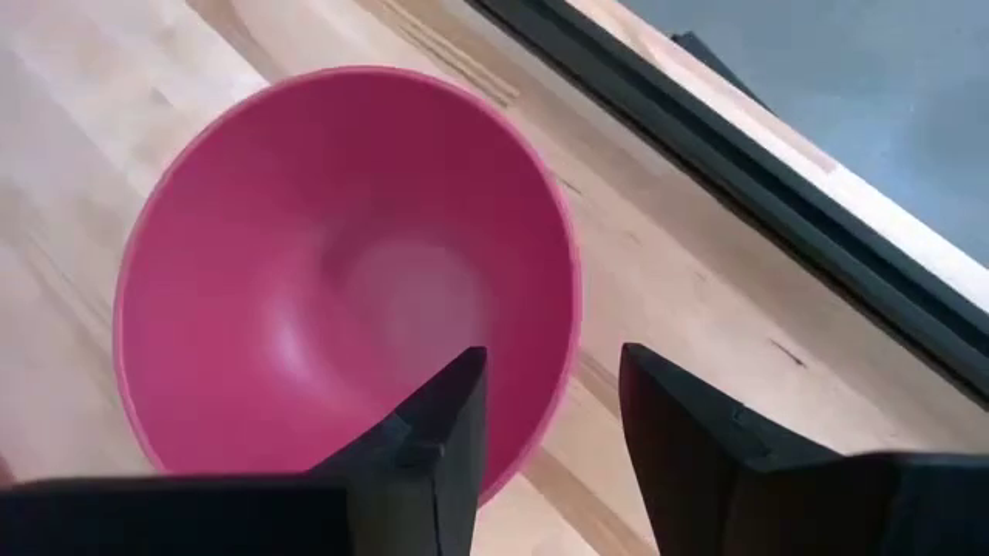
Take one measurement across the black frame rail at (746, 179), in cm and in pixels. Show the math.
Physical size ≈ 2.6 cm
Edges: (727, 204), (768, 152)
Size in the image = √((768 − 727)² + (204 − 152)²) = 66 px
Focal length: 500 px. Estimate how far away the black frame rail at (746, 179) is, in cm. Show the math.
Depth = focal length × physical size / size in the image = 500 × 2.6 / 66 = 19.7 cm
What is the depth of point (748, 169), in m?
0.198
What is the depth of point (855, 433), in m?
0.191
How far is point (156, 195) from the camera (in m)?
0.166
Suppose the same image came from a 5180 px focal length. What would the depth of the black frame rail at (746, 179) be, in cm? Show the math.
Depth = focal length × physical size / size in the image = 5180 × 2.6 / 66 = 204.1 cm
